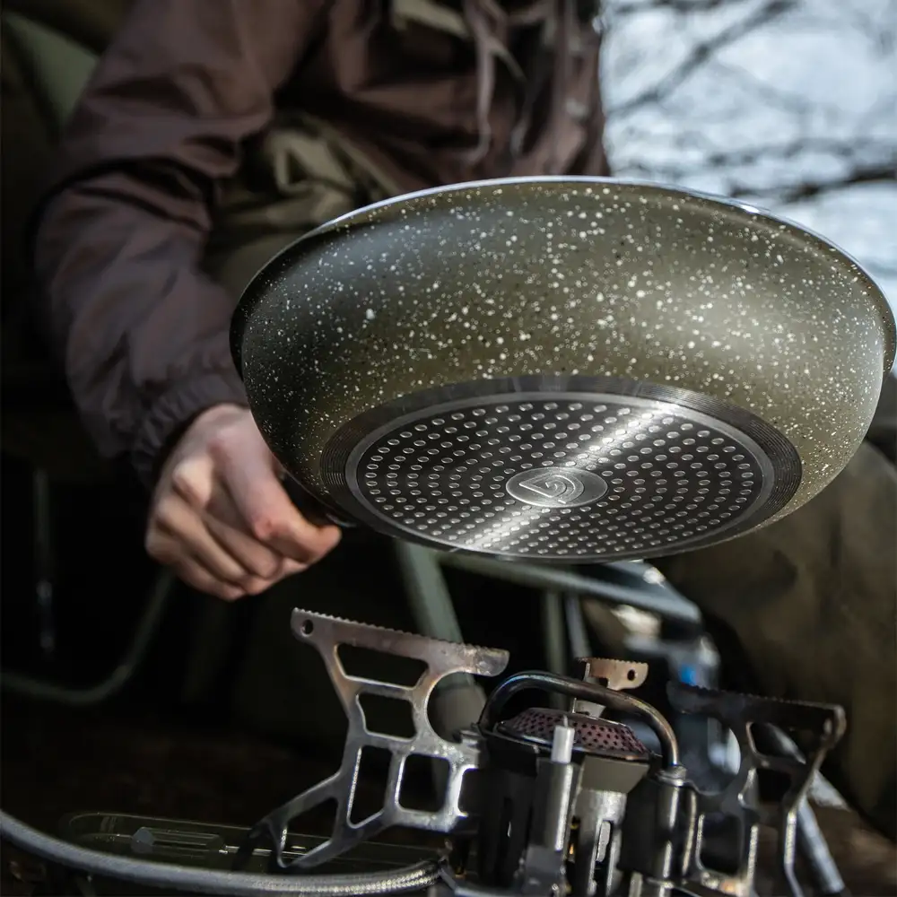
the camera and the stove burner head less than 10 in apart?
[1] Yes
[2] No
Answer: [2] No
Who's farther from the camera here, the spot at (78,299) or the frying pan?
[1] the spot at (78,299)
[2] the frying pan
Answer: [1] the spot at (78,299)
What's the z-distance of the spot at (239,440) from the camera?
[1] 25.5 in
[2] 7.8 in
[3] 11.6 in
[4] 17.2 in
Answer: [1] 25.5 in
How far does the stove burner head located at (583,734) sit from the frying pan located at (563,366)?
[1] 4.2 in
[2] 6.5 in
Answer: [2] 6.5 in
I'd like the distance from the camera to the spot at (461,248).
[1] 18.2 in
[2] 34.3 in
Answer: [1] 18.2 in
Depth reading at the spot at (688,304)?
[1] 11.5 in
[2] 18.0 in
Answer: [2] 18.0 in
